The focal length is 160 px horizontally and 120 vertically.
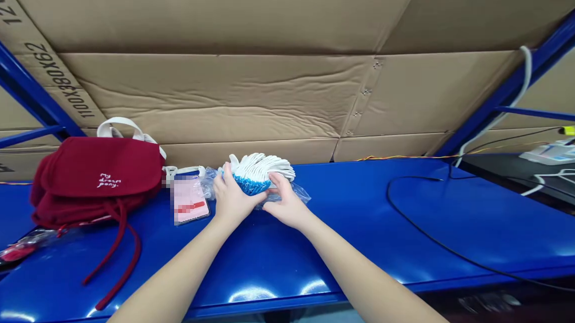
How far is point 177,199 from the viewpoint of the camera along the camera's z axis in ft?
1.290

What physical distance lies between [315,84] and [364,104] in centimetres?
17.1

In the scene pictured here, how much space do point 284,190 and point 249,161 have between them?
0.142 m

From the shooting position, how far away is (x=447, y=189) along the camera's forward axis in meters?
0.533

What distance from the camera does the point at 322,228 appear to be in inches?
10.86

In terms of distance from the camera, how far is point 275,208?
27.8 cm

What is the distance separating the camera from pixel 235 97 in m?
0.376

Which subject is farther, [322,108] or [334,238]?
[322,108]

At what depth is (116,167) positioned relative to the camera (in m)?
0.289

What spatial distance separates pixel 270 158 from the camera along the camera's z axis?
1.288ft

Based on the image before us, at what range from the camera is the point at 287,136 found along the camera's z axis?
50.3cm

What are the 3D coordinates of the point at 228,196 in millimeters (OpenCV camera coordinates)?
(-117, 92, 299)

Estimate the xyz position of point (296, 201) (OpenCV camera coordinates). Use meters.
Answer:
(0.013, 0.094, 0.294)

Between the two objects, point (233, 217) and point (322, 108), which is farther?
point (322, 108)

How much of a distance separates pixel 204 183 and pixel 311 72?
1.459 ft

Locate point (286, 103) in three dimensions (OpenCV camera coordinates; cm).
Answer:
(-0.4, -20.7, 41.9)

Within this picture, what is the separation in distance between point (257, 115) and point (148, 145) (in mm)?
311

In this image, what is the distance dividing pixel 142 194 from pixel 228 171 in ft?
0.744

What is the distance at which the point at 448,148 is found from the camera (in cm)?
73.8

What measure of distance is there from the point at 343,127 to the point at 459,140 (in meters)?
0.480

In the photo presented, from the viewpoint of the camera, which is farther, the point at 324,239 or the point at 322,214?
the point at 322,214
